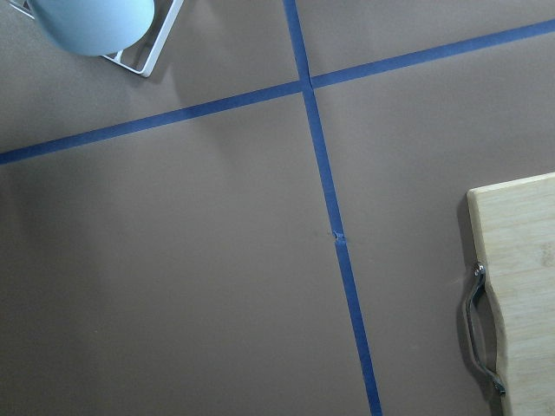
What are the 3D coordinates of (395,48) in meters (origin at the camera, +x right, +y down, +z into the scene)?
(0.096, -0.132, 0.330)

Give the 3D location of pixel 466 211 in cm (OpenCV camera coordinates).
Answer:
(15.7, 0.1, 33.6)

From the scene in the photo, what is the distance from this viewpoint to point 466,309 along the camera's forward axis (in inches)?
13.43

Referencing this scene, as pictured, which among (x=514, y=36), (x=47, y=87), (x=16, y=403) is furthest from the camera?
(x=16, y=403)

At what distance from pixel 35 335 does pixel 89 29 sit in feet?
0.925

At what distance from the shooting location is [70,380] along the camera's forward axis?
371 millimetres

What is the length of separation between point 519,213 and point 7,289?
17.55 inches

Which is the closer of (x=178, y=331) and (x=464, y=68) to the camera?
(x=464, y=68)

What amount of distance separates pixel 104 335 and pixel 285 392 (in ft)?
0.561

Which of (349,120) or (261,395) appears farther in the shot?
(261,395)

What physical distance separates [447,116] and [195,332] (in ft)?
0.933

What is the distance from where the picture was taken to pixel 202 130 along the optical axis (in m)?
0.345

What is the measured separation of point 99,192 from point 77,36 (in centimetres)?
15.0

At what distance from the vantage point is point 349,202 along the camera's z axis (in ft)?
1.123

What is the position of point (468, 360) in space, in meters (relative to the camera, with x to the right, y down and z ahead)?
(0.164, 0.130, 0.346)

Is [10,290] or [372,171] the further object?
[10,290]

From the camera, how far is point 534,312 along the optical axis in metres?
0.323

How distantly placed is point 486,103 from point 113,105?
31.3 centimetres

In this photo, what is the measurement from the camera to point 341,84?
0.335m

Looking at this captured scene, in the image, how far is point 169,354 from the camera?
0.363 meters

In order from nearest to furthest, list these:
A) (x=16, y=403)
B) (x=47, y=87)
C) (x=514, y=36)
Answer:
(x=514, y=36)
(x=47, y=87)
(x=16, y=403)

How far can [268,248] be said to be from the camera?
350 mm

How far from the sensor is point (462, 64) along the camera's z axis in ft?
1.074
